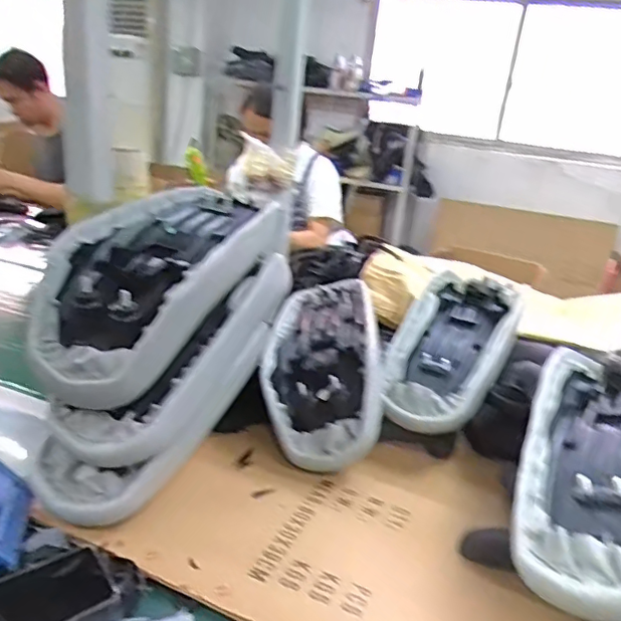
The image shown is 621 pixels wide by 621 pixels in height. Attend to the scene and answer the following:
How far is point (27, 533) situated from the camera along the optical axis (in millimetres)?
625

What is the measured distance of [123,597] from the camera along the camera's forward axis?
57.4 cm

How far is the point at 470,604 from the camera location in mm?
589

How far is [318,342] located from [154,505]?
1.191 ft

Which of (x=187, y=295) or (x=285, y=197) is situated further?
(x=285, y=197)

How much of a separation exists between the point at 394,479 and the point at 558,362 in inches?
10.46

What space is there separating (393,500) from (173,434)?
1.000ft

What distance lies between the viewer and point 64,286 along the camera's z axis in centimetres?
61.8

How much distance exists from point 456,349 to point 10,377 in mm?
912

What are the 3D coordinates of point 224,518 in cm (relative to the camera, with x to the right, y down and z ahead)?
(-10.0, 24.0, 66.5)

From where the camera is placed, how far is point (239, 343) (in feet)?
2.522

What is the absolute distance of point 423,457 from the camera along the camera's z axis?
843 millimetres

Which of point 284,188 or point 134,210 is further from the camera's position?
point 284,188

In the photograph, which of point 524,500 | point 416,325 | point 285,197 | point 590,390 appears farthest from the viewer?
point 285,197

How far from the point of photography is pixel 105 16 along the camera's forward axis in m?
0.695

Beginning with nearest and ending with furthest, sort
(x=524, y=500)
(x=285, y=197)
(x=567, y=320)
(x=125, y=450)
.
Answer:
(x=524, y=500), (x=125, y=450), (x=285, y=197), (x=567, y=320)

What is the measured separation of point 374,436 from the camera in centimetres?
76.3

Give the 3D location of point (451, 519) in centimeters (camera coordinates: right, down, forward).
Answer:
(17.5, 25.9, 71.3)

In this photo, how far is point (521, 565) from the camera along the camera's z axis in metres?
0.505

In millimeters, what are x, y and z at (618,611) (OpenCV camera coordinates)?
(244, 239, 455)

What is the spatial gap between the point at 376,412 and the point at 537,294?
0.942m

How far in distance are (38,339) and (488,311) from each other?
0.695 meters

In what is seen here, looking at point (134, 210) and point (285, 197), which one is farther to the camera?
point (285, 197)
